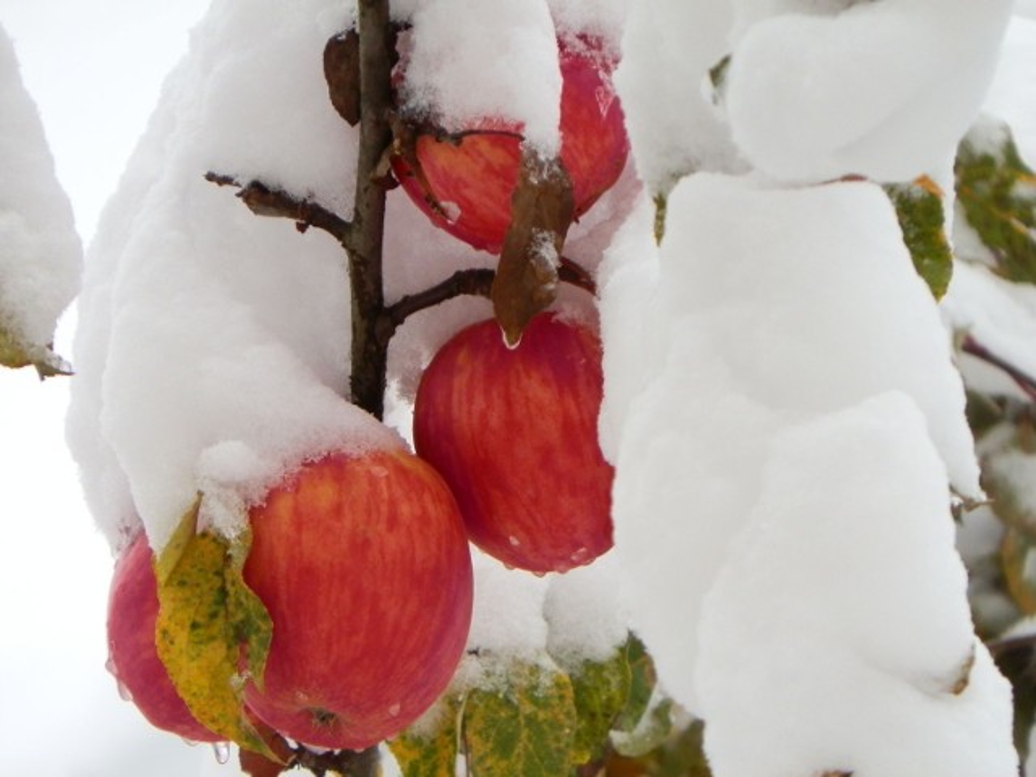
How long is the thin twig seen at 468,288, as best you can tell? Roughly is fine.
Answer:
53 mm.
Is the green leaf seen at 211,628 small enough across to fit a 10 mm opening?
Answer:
No.
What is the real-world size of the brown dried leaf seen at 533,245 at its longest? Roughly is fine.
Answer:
44 mm.
